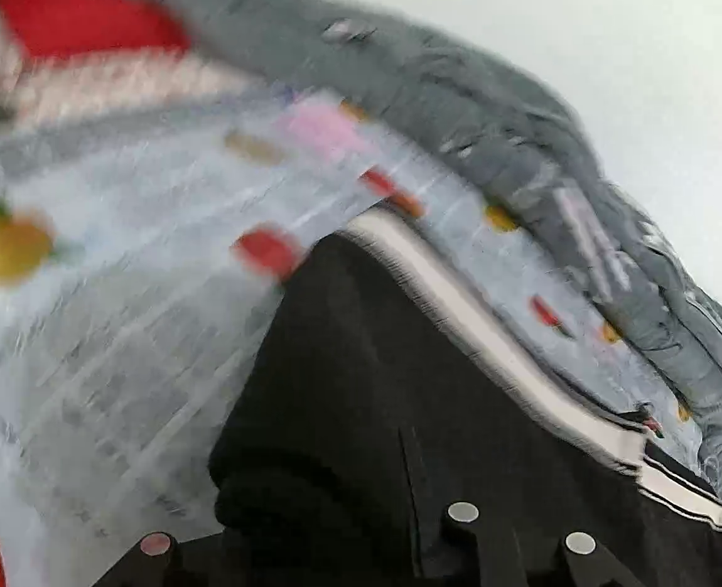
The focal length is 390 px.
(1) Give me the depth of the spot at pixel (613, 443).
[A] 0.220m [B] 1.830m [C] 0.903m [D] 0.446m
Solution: A
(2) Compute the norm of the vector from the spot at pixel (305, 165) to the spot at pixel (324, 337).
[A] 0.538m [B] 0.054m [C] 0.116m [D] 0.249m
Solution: D
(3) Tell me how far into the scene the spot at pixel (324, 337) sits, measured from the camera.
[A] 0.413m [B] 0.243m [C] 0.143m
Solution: C
